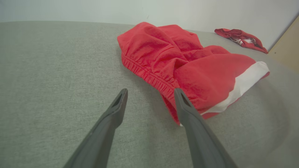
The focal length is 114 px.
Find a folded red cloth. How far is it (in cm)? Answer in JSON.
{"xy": [240, 38], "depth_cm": 44.5}
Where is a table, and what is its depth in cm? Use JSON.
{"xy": [47, 70], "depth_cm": 17.9}
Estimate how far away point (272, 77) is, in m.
0.329
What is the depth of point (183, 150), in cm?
14.5
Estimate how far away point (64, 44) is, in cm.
23.1
